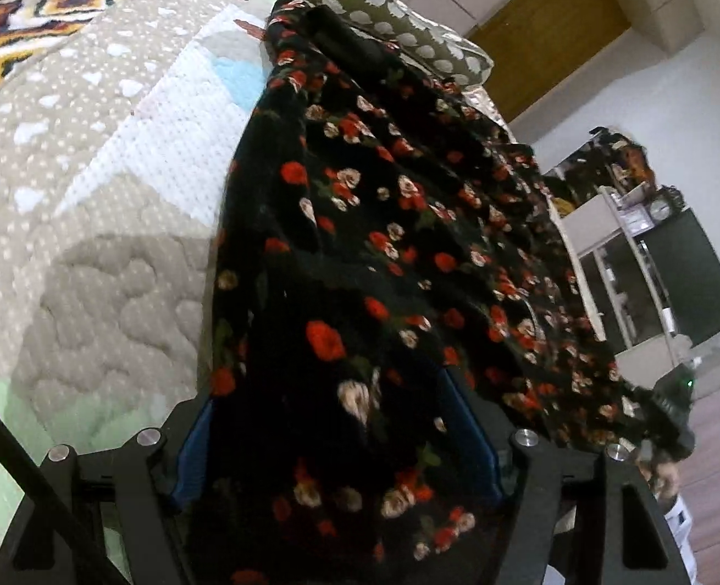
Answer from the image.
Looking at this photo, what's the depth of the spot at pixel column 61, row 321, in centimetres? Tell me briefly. Close to 7.8 centimetres.
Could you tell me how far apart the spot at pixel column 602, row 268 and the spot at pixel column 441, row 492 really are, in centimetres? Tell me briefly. 196.7 centimetres or so.
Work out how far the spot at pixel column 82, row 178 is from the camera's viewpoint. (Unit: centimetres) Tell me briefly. Estimated at 10.2 centimetres.
